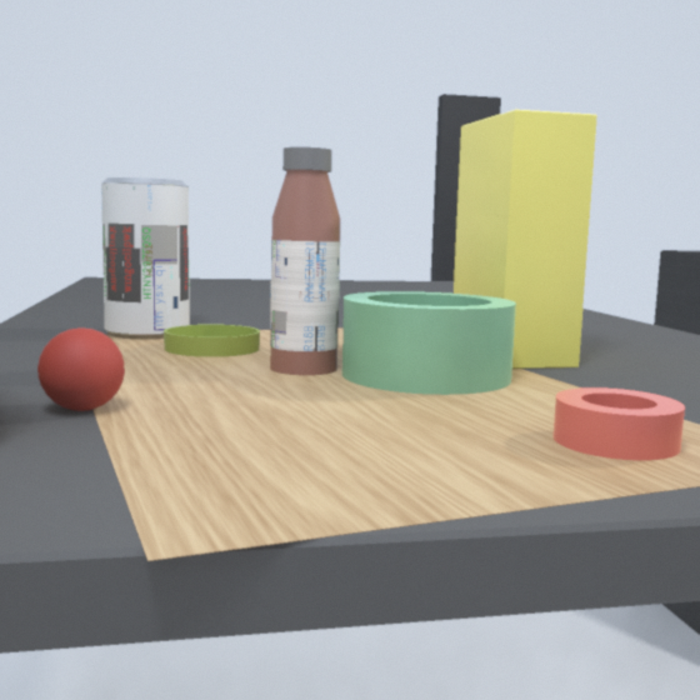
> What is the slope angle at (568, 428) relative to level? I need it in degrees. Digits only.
90
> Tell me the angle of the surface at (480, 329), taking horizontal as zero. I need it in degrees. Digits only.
90
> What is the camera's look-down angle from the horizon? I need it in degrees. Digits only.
9
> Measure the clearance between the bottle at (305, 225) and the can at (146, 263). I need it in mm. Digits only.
135
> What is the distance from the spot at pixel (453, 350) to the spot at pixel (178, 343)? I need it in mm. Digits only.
205
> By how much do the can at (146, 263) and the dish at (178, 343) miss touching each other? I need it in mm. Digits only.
24
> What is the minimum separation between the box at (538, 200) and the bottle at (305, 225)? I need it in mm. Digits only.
108
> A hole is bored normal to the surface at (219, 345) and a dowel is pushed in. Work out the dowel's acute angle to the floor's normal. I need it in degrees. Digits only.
89
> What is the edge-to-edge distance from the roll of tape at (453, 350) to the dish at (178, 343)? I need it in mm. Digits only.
83
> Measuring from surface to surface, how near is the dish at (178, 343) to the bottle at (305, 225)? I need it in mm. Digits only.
43
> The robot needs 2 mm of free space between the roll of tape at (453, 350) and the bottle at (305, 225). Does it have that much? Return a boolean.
True
